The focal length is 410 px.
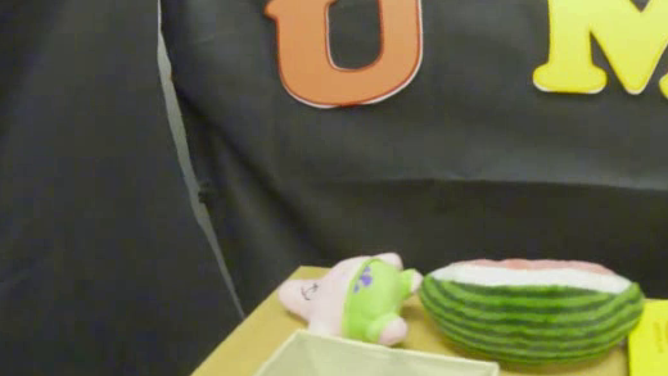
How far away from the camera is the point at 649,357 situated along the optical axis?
33.9 centimetres

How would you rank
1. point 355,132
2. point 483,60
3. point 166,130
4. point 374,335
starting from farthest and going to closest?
point 166,130
point 355,132
point 483,60
point 374,335

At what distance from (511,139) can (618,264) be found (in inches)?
12.31

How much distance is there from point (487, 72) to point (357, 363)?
530 millimetres

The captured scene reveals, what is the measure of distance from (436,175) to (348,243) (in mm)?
240

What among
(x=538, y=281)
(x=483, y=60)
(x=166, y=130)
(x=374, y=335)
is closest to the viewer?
(x=538, y=281)

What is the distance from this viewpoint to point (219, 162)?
0.91m

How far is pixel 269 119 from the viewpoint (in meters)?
0.81

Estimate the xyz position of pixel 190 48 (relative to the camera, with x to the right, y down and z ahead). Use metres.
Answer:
(-0.344, -0.381, 0.846)

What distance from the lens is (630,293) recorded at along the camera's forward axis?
1.255 ft

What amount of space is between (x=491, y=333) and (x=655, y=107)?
1.563ft

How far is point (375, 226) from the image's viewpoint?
0.78 meters

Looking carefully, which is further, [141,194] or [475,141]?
[141,194]

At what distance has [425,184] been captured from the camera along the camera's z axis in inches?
27.78

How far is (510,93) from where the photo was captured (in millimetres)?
600

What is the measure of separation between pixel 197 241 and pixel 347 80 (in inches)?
21.17

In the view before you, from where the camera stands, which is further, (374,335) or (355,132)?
(355,132)

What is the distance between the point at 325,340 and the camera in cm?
31.6

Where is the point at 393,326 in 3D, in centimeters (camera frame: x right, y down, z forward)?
(7.1, 19.6, 48.2)

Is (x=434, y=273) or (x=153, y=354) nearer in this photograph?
(x=434, y=273)

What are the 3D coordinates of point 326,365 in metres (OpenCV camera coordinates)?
(-0.012, 0.172, 0.328)

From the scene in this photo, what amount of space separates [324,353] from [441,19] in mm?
588

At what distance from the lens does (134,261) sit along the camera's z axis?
82.0cm
